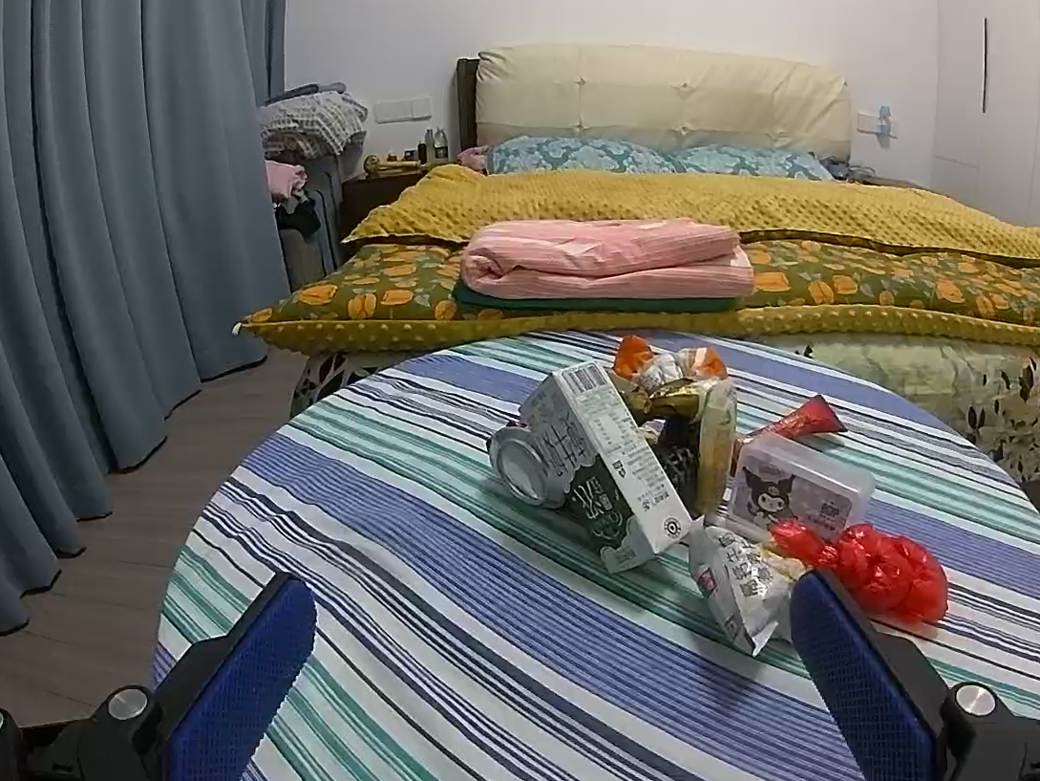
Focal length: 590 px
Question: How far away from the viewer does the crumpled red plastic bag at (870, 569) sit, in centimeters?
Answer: 29.6 centimeters.

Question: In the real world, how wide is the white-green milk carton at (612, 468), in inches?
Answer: 2.2 inches.

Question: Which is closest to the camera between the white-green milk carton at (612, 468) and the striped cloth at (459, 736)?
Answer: The striped cloth.

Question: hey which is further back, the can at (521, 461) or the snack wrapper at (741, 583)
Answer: The can.

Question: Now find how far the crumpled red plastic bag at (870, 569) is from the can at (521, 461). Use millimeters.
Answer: 234 millimeters.

